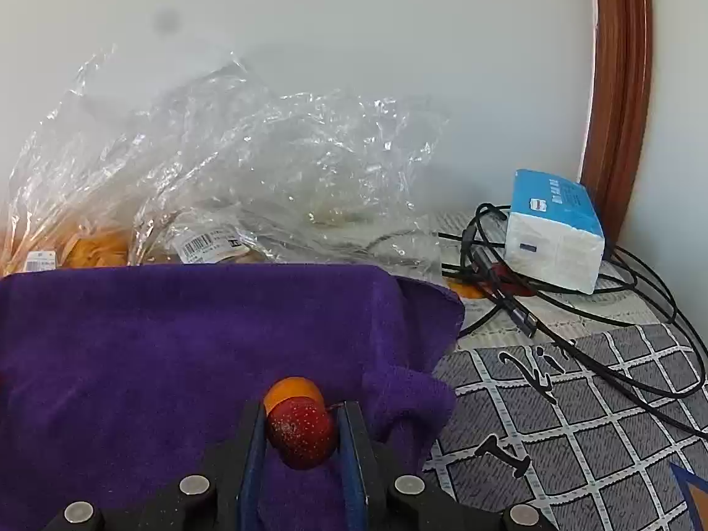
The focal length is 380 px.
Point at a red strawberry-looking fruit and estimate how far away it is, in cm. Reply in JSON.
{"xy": [299, 426], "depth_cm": 10.9}
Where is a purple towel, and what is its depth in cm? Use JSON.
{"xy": [131, 368], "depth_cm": 22.8}
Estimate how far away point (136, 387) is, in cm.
21.5
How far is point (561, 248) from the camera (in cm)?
25.1
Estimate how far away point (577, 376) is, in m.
0.200
